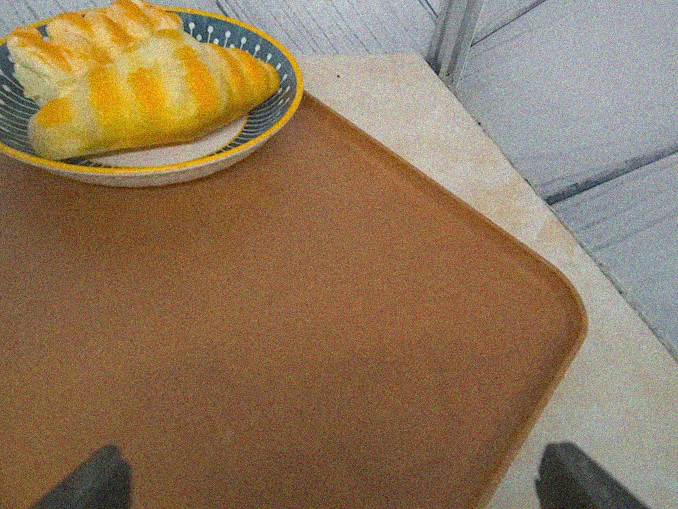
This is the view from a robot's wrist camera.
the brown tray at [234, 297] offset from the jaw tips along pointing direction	11 cm
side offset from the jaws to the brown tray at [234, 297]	5 cm to the left
